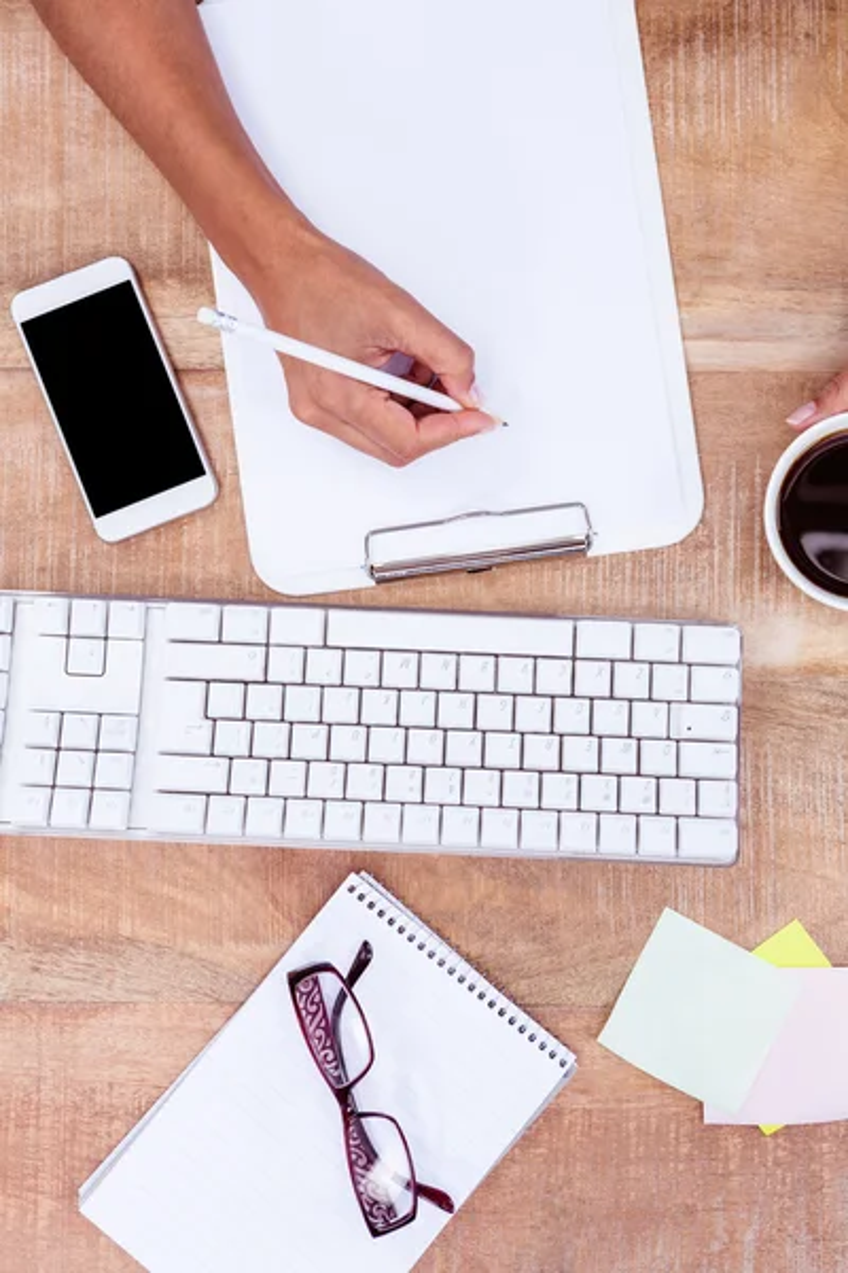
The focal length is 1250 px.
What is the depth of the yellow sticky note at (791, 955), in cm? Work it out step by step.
Edge pixels: (775, 931), (780, 1128)
True span across the view ≈ 13.3 cm
Apparent span = √((780 - 775)² + (1128 - 931)²) = 197 px
Depth = focal length · true span / apparent span = 1250 · 13.3 / 197 = 84.4 cm
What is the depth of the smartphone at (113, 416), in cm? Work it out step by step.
Edge pixels: (66, 274), (164, 524)
True span across the view ≈ 18.2 cm
Apparent span = √((164 - 66)² + (524 - 274)²) = 269 px
Depth = focal length · true span / apparent span = 1250 · 18.2 / 269 = 84.6 cm
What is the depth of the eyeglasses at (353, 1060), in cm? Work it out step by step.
Edge pixels: (325, 961), (408, 1225)
True span across the view ≈ 18.3 cm
Apparent span = √((408 - 325)² + (1225 - 961)²) = 277 px
Depth = focal length · true span / apparent span = 1250 · 18.3 / 277 = 82.6 cm
